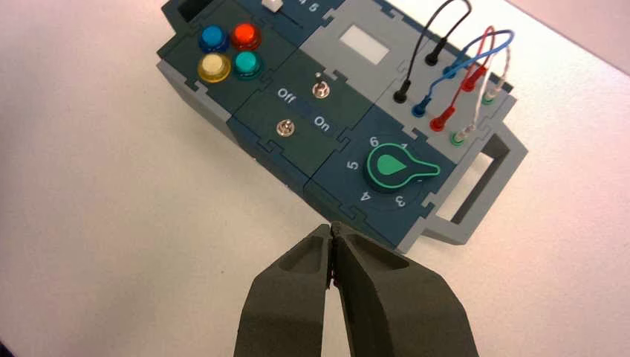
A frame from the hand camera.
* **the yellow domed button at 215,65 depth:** 31.4 cm
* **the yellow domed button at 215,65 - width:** 3.3 cm
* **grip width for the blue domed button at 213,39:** 2.8 cm
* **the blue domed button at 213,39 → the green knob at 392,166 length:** 22.1 cm
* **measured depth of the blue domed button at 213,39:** 32.2 cm
